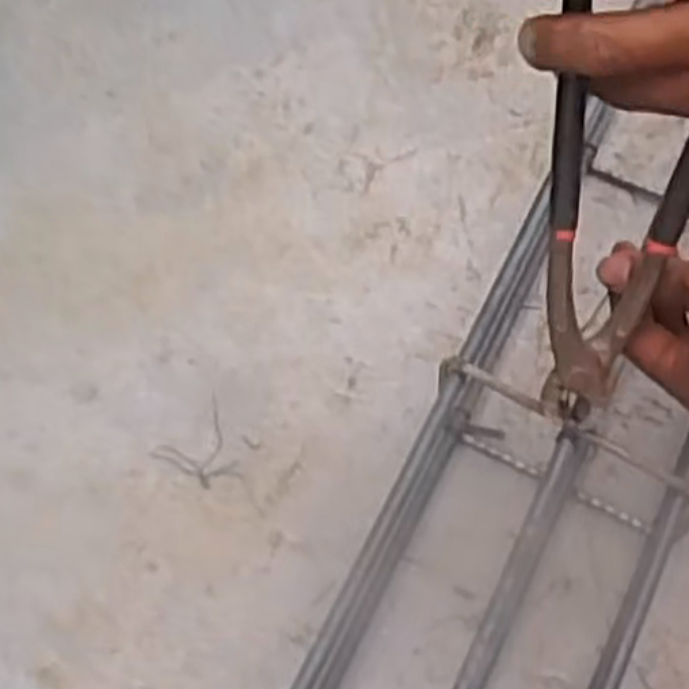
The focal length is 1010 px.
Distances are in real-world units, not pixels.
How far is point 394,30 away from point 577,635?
44.2cm

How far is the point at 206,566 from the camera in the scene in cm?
56.5

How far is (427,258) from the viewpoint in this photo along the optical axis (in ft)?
2.12

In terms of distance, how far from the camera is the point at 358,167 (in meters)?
0.69

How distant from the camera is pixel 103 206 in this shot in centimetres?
69.0

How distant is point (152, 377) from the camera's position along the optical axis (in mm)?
622

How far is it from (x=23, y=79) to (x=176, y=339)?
0.821 feet

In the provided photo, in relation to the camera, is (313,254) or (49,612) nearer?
(49,612)

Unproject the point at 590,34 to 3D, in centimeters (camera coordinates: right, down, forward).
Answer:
(9.1, -11.2, 37.4)

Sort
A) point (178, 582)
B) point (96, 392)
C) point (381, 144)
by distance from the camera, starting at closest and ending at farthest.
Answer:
point (178, 582)
point (96, 392)
point (381, 144)

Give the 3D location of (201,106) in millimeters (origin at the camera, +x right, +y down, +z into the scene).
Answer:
(-94, -159, 725)

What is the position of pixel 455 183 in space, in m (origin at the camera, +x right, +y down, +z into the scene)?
(0.075, -0.104, 0.678)

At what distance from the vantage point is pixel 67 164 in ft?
2.35

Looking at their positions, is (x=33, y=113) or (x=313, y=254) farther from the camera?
(x=33, y=113)

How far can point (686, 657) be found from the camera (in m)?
0.51

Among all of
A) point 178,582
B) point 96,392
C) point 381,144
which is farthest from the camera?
point 381,144

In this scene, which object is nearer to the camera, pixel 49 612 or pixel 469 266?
pixel 49 612

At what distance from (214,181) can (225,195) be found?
0.01m

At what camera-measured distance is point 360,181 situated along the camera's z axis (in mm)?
682

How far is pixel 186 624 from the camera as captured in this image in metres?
0.55

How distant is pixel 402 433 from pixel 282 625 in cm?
13.0

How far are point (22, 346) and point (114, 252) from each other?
8.1 centimetres
